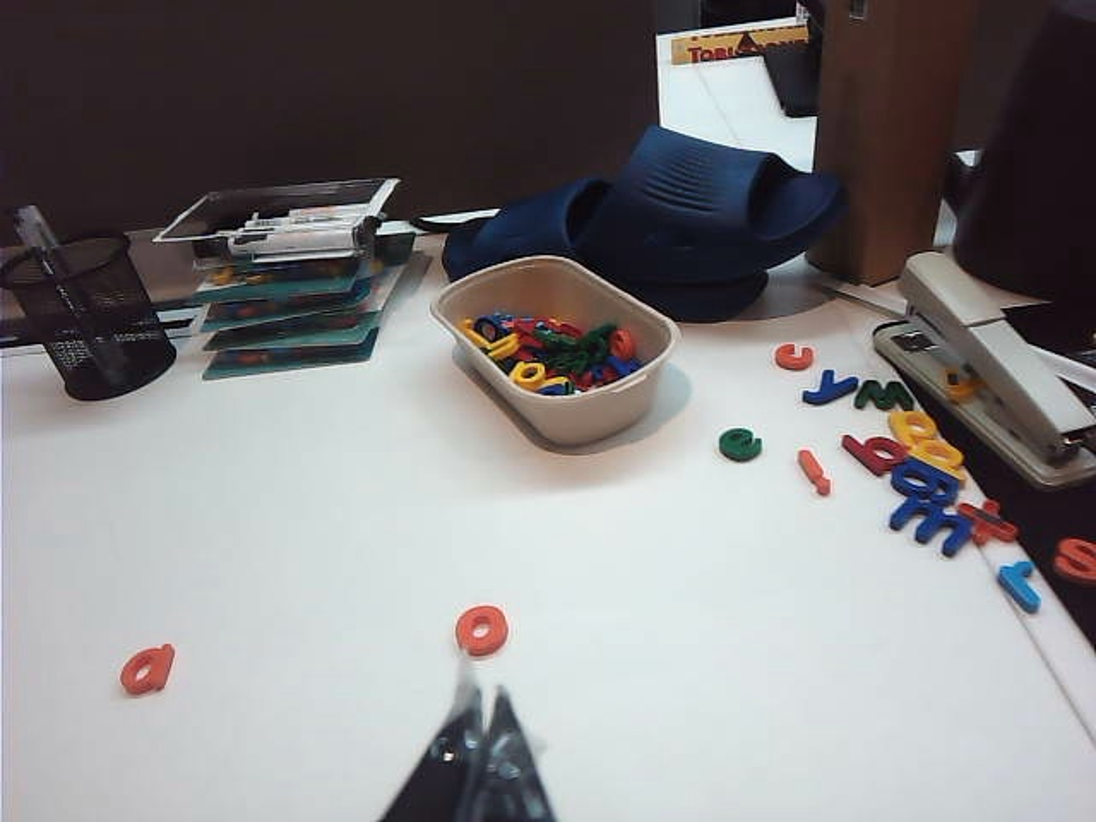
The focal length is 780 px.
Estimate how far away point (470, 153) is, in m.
0.711
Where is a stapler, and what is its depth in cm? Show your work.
Pixel: (953, 341)
Opposite edges: (958, 418), (1024, 341)
Span in pixels = √((1024 − 958)² + (418 − 341)²) = 101 px
Real span ≈ 5.2 cm
Distance from the camera = focal length × real span / span in pixels = 780 × 5.2 / 101 = 40.2 cm
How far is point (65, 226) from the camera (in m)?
0.743
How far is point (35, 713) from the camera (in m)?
0.362
